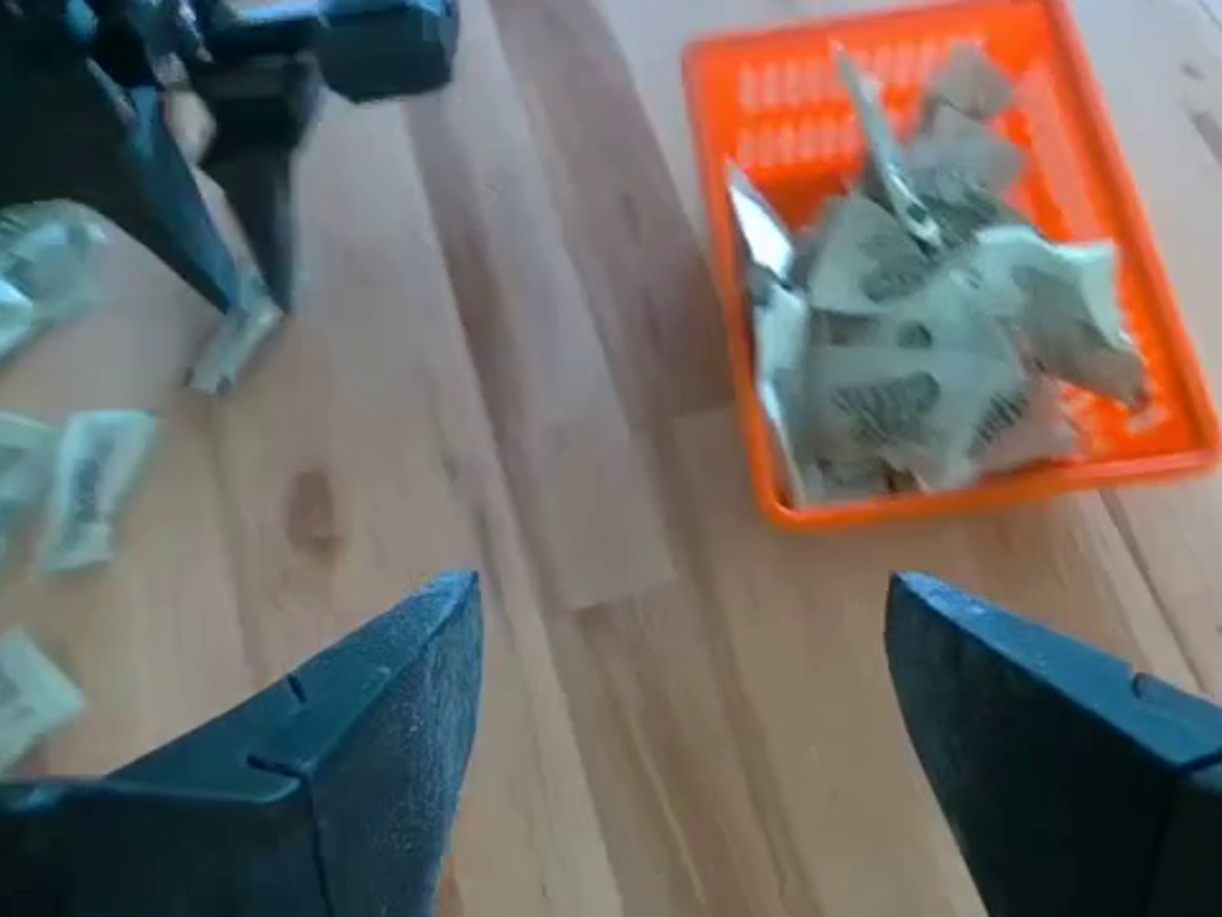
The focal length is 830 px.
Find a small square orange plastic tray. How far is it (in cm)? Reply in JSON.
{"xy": [770, 105], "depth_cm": 26.7}
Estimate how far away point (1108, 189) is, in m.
0.22
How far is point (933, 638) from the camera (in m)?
0.09
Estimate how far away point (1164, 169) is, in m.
0.28
